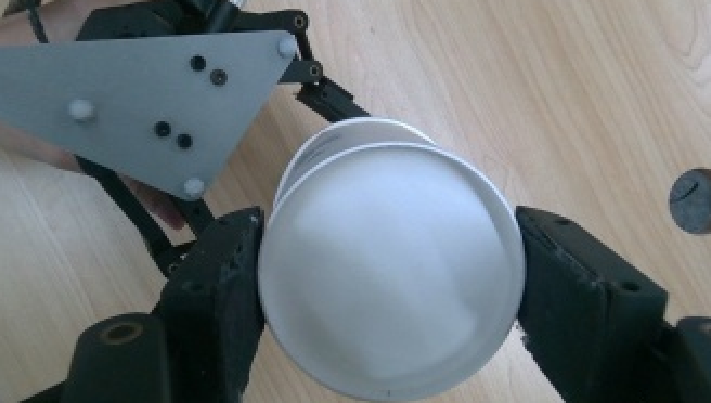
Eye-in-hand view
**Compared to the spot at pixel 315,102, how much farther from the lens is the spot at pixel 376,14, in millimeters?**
101 millimeters farther.

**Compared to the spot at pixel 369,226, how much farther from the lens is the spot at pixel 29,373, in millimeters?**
232 millimeters farther.

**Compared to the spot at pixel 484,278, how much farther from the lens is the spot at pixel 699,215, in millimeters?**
260 millimeters farther.

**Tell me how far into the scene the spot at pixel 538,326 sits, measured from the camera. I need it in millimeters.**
Roughly 88 millimeters.

